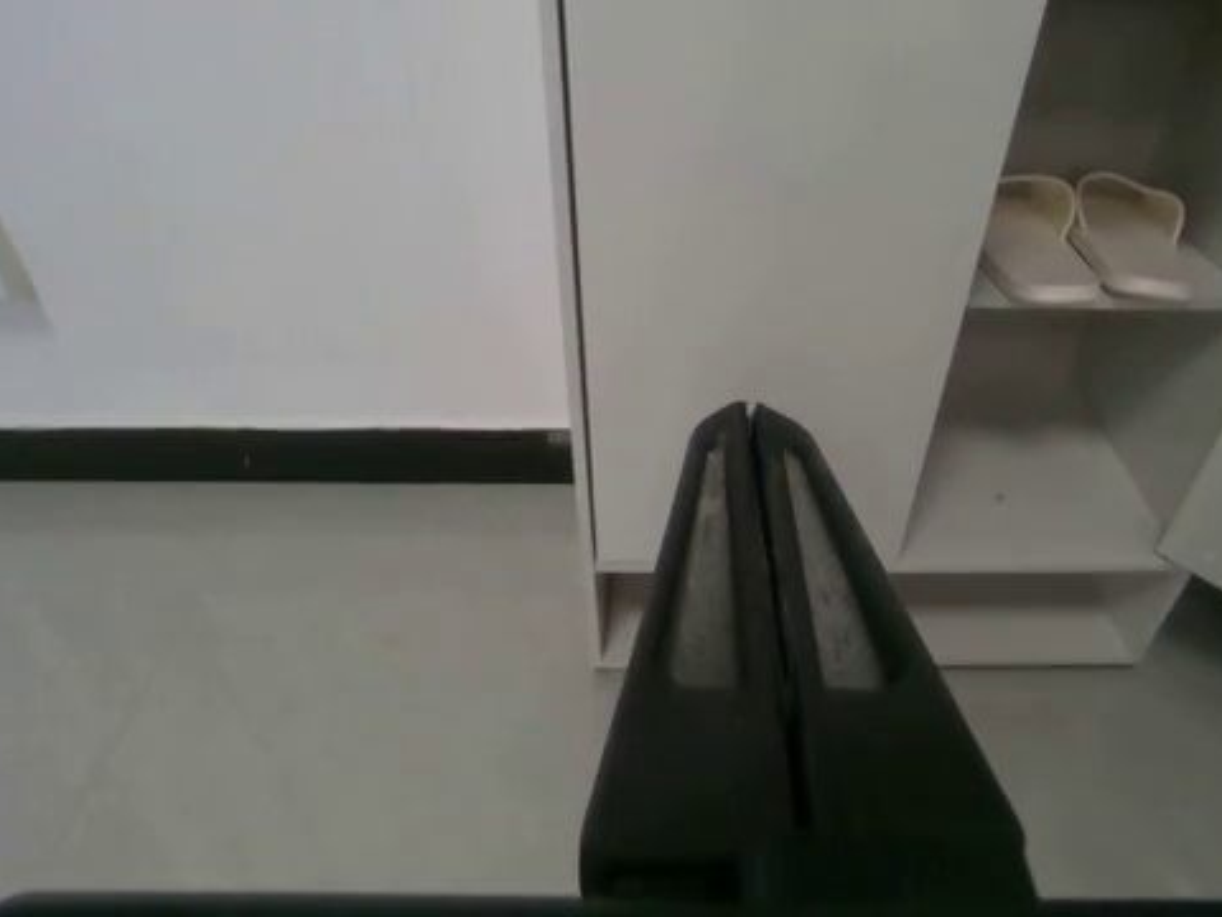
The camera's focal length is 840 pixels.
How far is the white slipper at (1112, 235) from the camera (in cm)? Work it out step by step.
True size: about 8.9 cm
Edge pixels: (1070, 235), (1179, 235)
Size in the image = 1179 - 1070 = 109 px
Distance = focal length * true size / size in the image = 840 * 8.9 / 109 = 68.6 cm
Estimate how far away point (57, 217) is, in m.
0.791
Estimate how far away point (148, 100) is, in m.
0.729
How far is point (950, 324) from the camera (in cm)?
56.4
